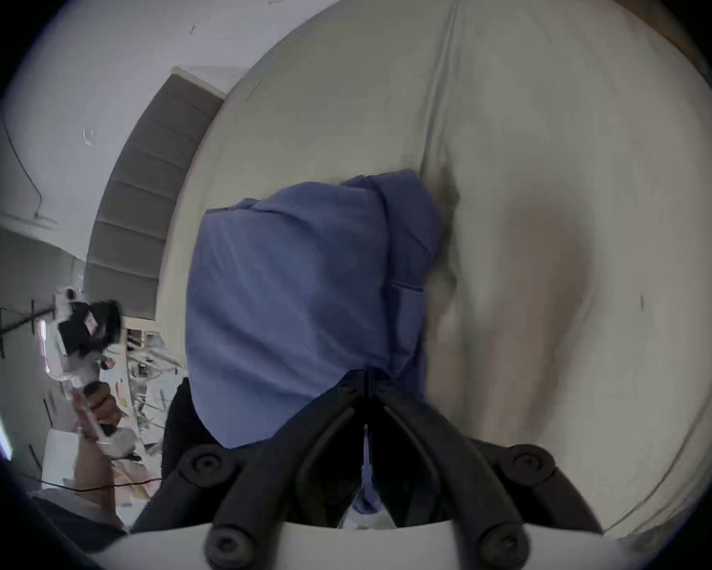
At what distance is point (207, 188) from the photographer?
1.145 ft

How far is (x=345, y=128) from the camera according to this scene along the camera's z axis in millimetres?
143

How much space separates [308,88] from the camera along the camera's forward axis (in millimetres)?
198

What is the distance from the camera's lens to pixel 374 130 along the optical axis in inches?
4.98

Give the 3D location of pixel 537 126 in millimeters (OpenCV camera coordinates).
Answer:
(93, -81, 72)

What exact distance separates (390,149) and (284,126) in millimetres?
163

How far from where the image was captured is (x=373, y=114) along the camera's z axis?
0.425 ft

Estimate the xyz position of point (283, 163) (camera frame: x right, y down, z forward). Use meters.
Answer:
(-0.068, -0.111, 0.183)

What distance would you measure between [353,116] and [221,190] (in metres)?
0.246

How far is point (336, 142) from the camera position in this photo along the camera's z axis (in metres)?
0.145

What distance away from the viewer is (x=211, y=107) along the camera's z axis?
0.745m

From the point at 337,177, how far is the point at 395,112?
60mm

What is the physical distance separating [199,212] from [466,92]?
0.449m

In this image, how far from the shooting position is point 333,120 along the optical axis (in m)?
0.153

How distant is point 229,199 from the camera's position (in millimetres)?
255

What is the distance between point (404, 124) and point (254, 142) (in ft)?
0.761

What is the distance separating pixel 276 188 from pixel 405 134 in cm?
12.2

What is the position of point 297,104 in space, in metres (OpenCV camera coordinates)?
(-0.069, -0.205, 0.200)
